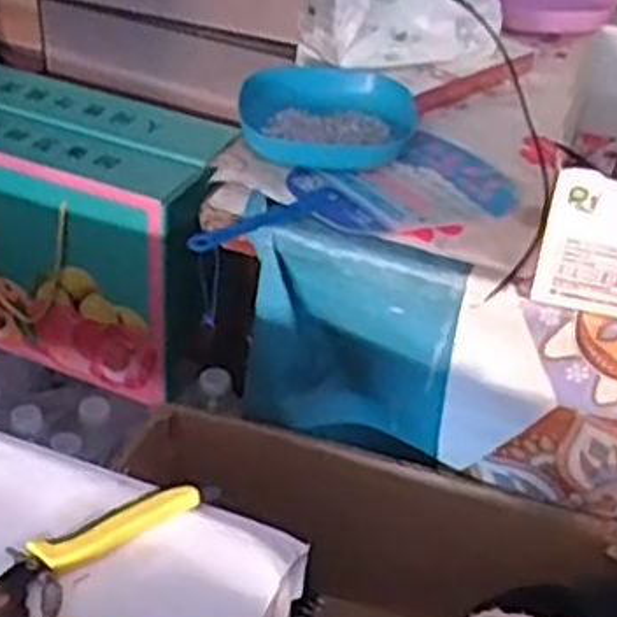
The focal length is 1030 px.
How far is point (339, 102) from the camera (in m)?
0.80
